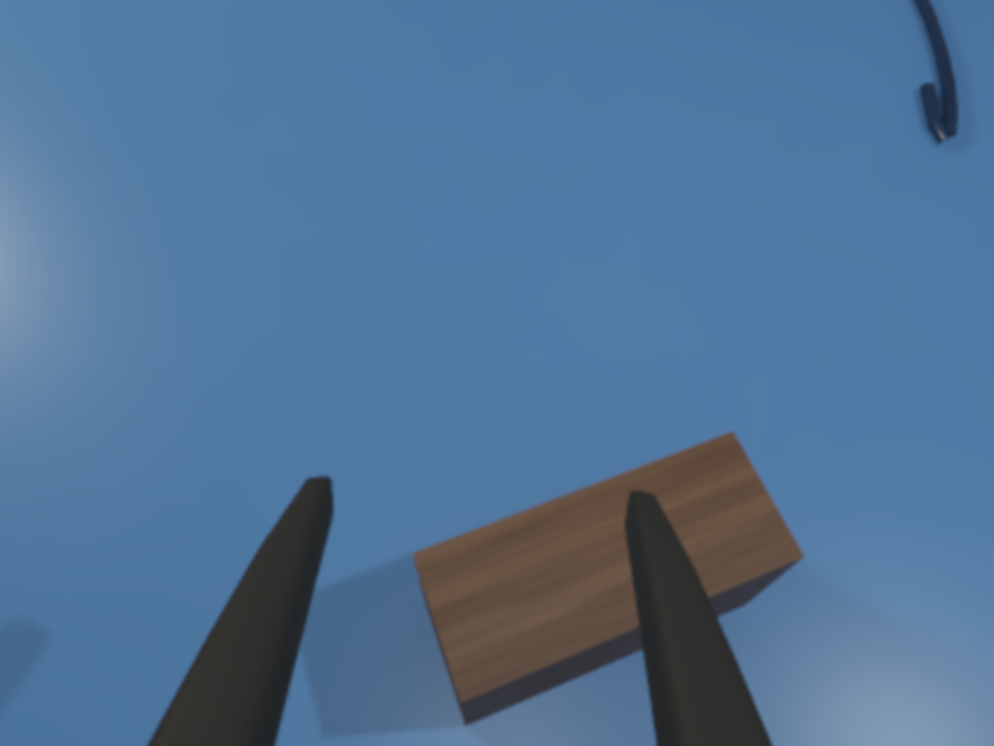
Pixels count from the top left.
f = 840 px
Still short of the block at column 578, row 574 after the jaws advance 0.02 m straight ahead? Return a boolean.
True
vertical distance from gripper axis to the block at column 578, row 574 (end-effector frame) (m)?
Down 0.058 m
Side offset from my fingertips to the block at column 578, row 574 (m)?
Right 0.023 m
Tell me the along-axis distance from the gripper's tips to point column 968, row 16. (in m)
0.317 m
Point column 968, row 16 — how much sideways and how much up or down to line up (m)?
Right 0.230 m, up 0.012 m
